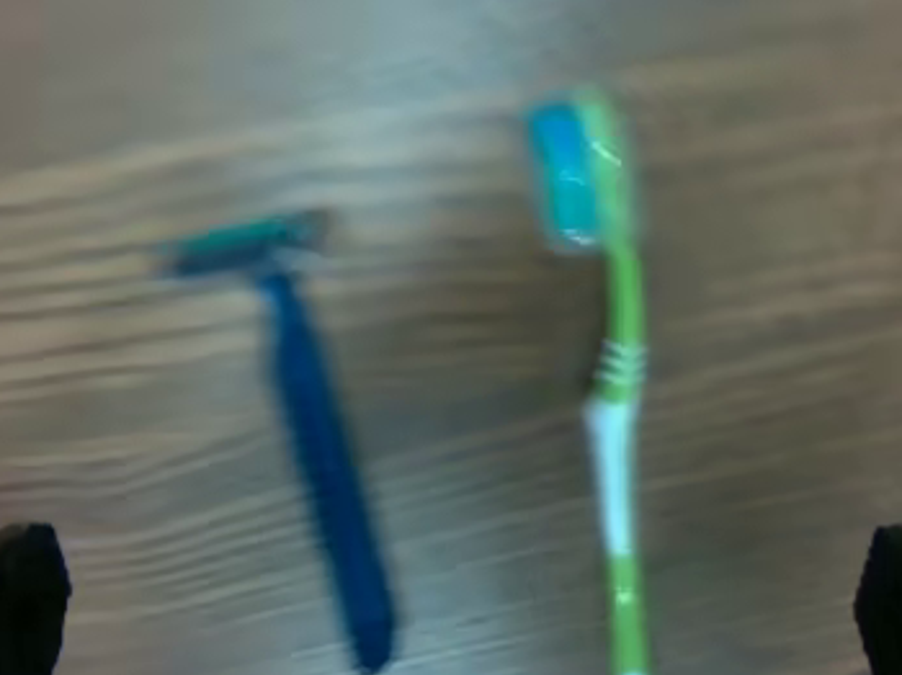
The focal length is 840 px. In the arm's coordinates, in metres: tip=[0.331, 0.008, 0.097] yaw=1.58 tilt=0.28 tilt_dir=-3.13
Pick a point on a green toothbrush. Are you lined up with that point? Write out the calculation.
Green toothbrush: at (578, 140)
Spot straight below the gripper: (451, 347)
Gap right in the image ≈ 0.029 m
Gap up in the image ≈ 0.049 m
Image right, in the arm's axes = (cos(yaw), sin(yaw)) = (cos(1.58), sin(1.58)) = (-0.009, 1.000)
Image up, in the arm's axes = (-sin(yaw), cos(yaw)) = (-1.000, -0.009)
Move = gap right × image right + gap up × image up = 0.029 × (-0.009, 1.000) + 0.049 × (-1.000, -0.009) = (-0.049, 0.029) m
Goal = tip + move = (0.331, 0.008) + (-0.049, 0.029) = (0.282, 0.037) m
Distance to move = √((-0.049)² + 0.029²) = 0.057 m
Lined up (within 0.02 m)? 0.057 ≥ 0.02, so no
